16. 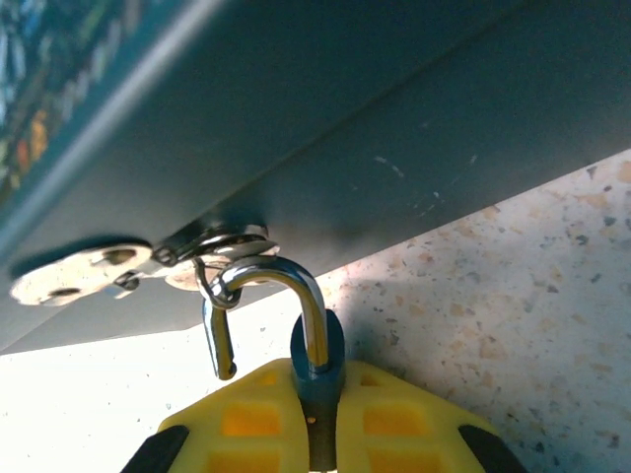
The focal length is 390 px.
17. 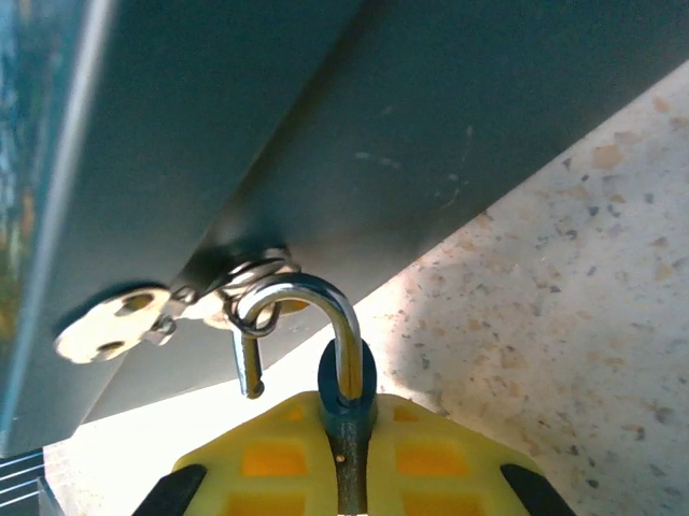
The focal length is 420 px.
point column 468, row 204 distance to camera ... 81 millimetres
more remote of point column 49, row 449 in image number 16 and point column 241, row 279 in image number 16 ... Point column 49, row 449 in image number 16
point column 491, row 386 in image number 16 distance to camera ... 77 millimetres
